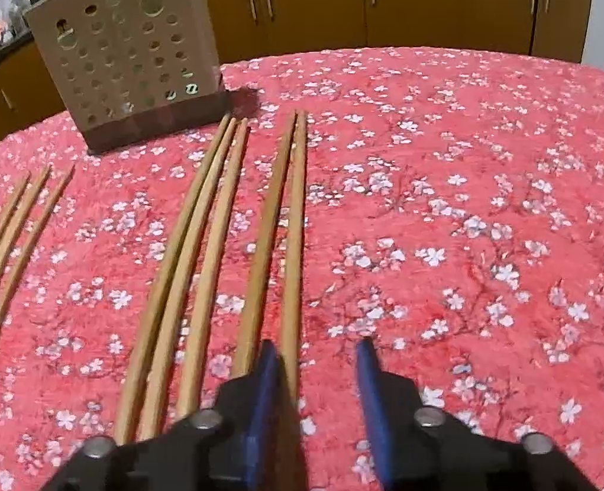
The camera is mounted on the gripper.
- camera-to-spot at pixel (58, 88) distance: 22 cm.
- measured depth of the spot at pixel (241, 408): 8 cm.
- Distance (the spot at pixel (322, 348), the spot at pixel (419, 5)): 148 cm.
- line length the spot at pixel (474, 138) to the spot at pixel (241, 408): 22 cm.
- distance from camera to the spot at pixel (264, 3): 111 cm.
- the spot at pixel (419, 5) depth (from camera): 115 cm.
- the spot at pixel (264, 3) to the spot at pixel (58, 88) dist: 117 cm.
- depth of the spot at pixel (355, 194): 19 cm.
